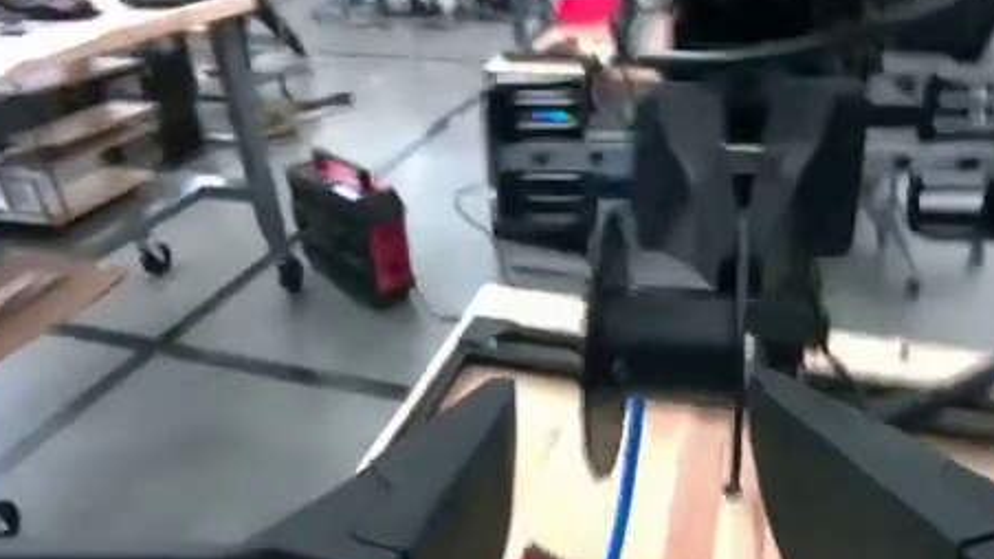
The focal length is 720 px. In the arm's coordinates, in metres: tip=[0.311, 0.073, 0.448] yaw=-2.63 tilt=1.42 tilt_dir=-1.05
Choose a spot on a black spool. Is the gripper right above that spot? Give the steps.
Black spool: pixel (663, 342)
Where the gripper would land: below the image
Error right in the image ≈ 0.012 m
Error up in the image ≈ 0.063 m
Image right, in the arm's axes = (cos(yaw), sin(yaw)) = (cos(-2.63), sin(-2.63)) = (-0.872, -0.490)
Image up, in the arm's axes = (-sin(yaw), cos(yaw)) = (0.490, -0.872)
Move = error right × image right + error up × image up = 0.012 × (-0.872, -0.490) + 0.063 × (0.490, -0.872) = (0.020, -0.061) m
Goal = tip + move = (0.311, 0.073) + (0.020, -0.061) = (0.331, 0.012) m
Distance to move = √(0.020² + (-0.061)²) = 0.064 m
Lined up (within 0.02 m)? 0.064 ≥ 0.02, so no
